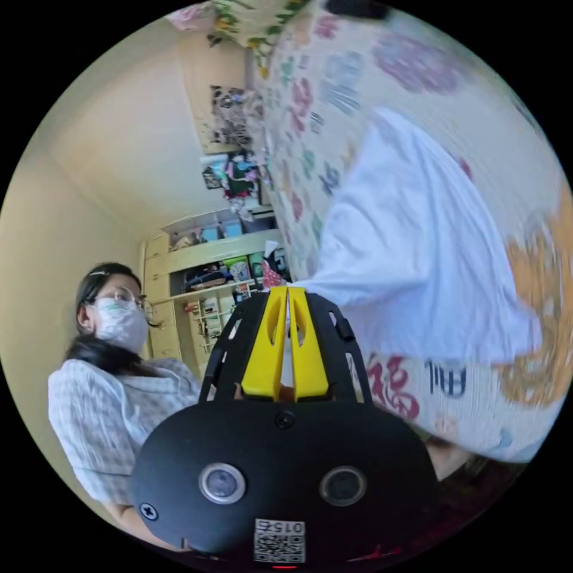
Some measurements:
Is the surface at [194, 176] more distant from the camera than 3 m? no
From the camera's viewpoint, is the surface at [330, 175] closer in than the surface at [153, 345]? yes
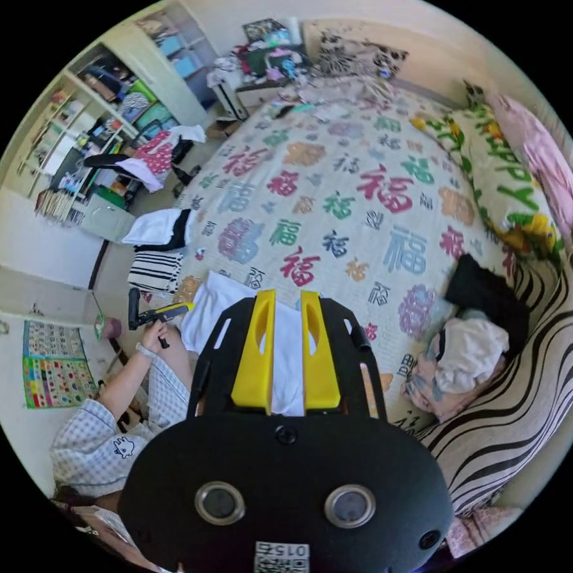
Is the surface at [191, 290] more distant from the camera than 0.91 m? no
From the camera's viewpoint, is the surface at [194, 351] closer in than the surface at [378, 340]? no
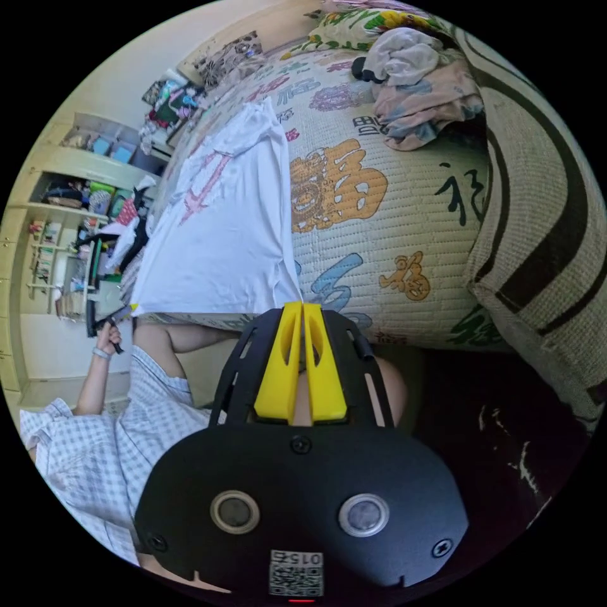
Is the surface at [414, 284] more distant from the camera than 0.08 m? yes
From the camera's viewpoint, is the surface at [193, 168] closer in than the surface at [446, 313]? no
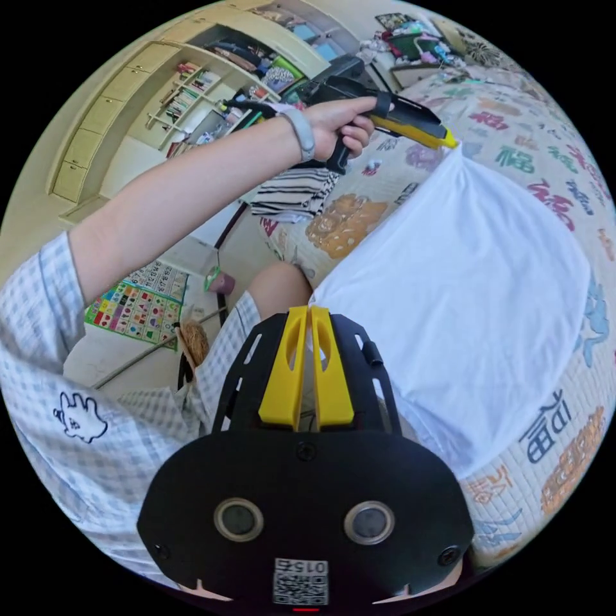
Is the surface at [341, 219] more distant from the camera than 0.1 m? yes
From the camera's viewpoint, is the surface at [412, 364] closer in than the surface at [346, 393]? no
